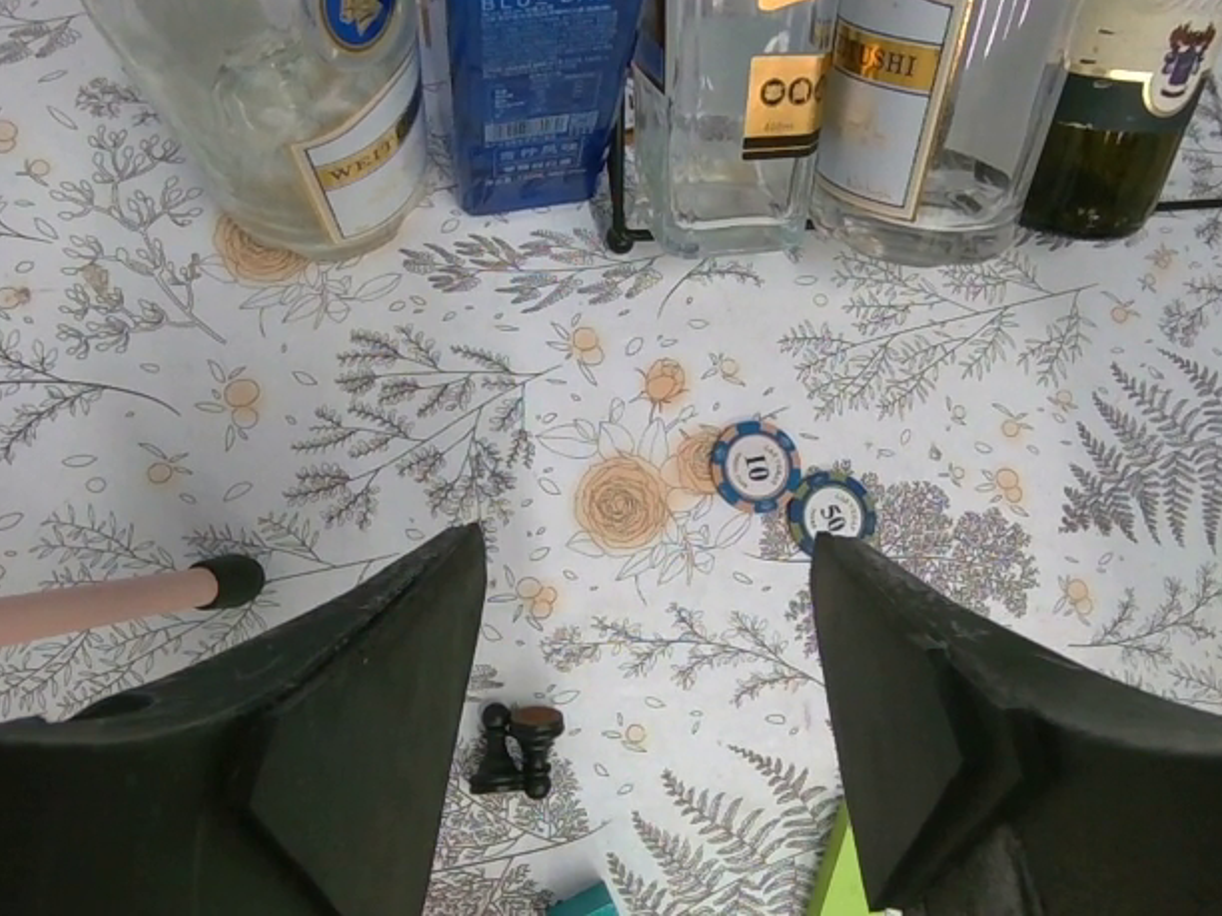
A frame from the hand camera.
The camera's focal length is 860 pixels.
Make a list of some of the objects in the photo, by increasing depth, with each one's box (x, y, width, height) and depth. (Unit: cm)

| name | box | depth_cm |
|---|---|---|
| black chess piece | [469, 702, 54, 92] | 31.8 |
| black chess piece | [507, 706, 58, 94] | 32.0 |
| blue poker chip | [711, 421, 90, 92] | 36.9 |

